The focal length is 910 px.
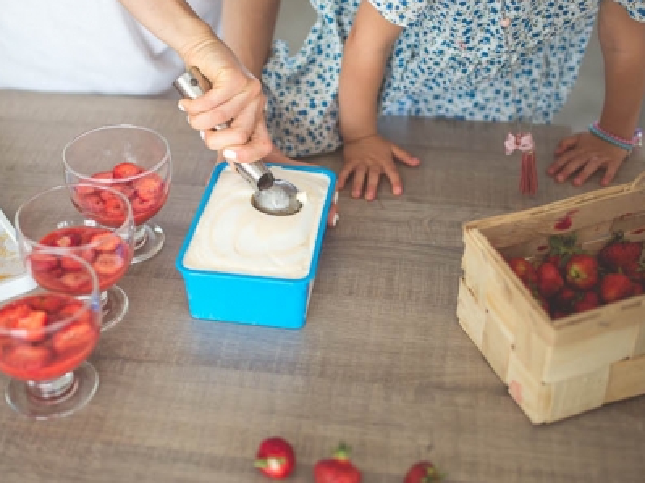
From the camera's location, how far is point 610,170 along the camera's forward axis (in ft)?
4.27

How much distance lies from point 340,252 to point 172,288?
22cm

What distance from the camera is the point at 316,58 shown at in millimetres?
1462

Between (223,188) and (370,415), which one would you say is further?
(223,188)

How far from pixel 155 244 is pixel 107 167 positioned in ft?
0.42

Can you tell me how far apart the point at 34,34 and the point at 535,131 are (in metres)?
0.87

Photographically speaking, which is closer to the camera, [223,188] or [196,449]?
[196,449]

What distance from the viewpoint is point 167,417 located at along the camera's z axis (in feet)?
3.08

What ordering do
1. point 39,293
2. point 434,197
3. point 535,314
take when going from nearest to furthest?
point 535,314, point 39,293, point 434,197

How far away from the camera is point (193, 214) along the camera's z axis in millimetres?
1216

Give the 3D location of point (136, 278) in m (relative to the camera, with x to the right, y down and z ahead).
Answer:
(-0.23, 0.05, 1.11)

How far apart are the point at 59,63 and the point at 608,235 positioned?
0.98m

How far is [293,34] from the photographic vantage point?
330 cm

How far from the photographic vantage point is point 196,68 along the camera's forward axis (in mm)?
1155

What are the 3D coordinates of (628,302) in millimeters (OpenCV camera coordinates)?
(291, 58, 892)

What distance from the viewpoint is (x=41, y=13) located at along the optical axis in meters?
1.56

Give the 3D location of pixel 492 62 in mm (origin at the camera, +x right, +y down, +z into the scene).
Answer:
(263, -279, 1425)

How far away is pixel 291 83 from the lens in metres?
1.47

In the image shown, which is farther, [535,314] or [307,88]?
[307,88]

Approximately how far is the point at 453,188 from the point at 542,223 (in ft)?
0.87

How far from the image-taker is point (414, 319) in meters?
1.07

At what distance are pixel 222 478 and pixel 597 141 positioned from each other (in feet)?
2.56

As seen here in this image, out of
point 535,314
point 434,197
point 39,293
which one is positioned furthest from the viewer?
point 434,197
